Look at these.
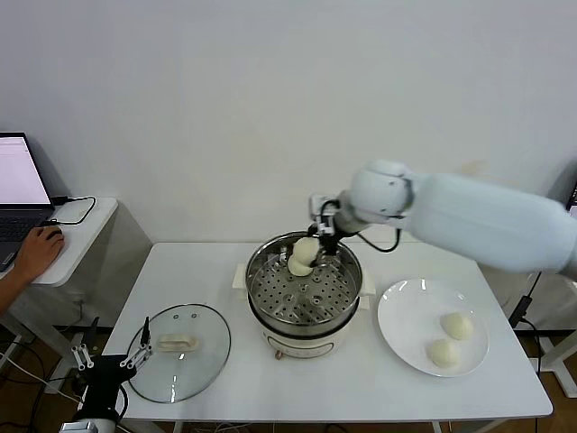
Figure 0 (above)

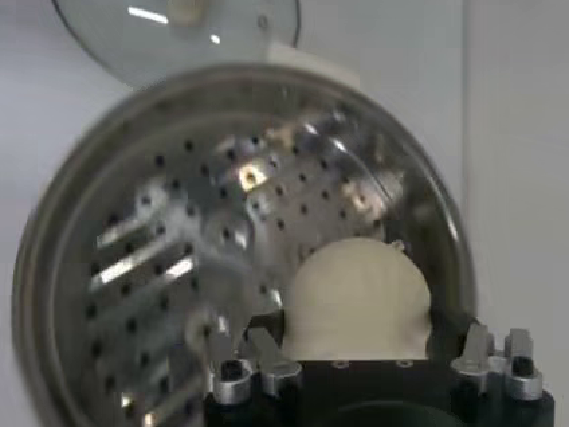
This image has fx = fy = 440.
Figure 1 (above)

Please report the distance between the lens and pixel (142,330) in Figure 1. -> 317 mm.
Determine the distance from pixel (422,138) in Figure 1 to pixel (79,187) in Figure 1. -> 458 mm.
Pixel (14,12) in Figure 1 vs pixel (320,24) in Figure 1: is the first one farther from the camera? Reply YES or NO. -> NO.
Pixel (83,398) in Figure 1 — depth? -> 295 mm.
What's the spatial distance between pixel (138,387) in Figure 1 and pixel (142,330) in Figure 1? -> 37 mm.
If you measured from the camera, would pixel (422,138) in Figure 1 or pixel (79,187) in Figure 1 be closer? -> Pixel (79,187) in Figure 1.
